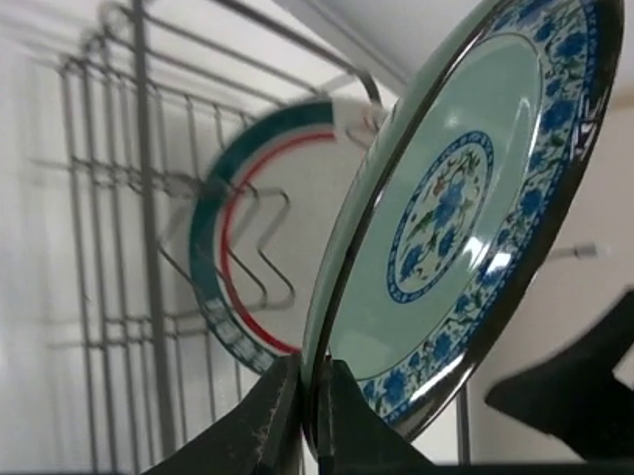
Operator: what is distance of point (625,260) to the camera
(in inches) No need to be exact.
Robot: The camera is 39 inches from point (625,260).
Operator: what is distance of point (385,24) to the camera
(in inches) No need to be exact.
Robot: The camera is 30 inches from point (385,24).
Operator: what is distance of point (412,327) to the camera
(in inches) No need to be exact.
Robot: The camera is 8 inches from point (412,327).
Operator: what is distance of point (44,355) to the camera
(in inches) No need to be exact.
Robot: The camera is 14 inches from point (44,355).
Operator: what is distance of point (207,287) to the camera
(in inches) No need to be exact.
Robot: The camera is 18 inches from point (207,287).
